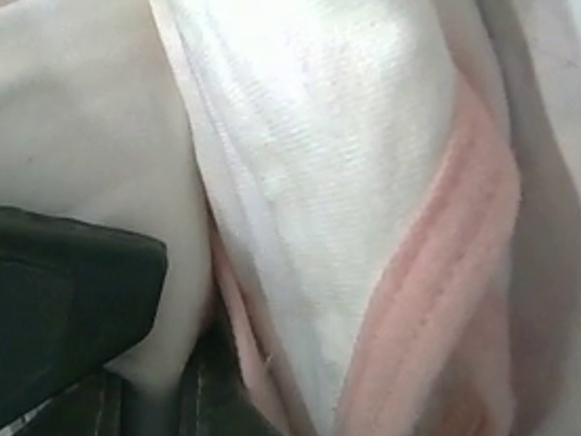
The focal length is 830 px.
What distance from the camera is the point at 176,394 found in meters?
0.112

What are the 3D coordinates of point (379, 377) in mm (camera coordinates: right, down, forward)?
(9, 17, 87)

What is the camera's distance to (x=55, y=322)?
0.102m

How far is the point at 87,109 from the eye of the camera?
106mm

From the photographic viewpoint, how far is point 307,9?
8.0cm

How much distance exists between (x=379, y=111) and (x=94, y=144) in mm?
45

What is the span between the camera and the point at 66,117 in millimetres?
106

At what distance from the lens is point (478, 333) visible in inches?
3.27

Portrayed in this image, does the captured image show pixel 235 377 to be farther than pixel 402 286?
Yes

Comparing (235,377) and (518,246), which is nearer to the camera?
(518,246)

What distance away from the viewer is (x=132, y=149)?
108 millimetres

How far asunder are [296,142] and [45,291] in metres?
0.038

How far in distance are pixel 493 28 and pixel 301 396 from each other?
49 millimetres

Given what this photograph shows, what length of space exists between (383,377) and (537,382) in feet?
0.052

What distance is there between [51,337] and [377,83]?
53 millimetres

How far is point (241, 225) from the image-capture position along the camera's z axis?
0.104 metres

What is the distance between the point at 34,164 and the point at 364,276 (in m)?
0.048

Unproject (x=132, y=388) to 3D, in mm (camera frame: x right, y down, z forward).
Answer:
(-22, 23, 112)

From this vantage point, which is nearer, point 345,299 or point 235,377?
point 345,299

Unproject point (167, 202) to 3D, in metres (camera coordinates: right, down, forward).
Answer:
(-0.016, -0.002, 0.109)

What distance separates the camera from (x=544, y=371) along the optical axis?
0.086 m
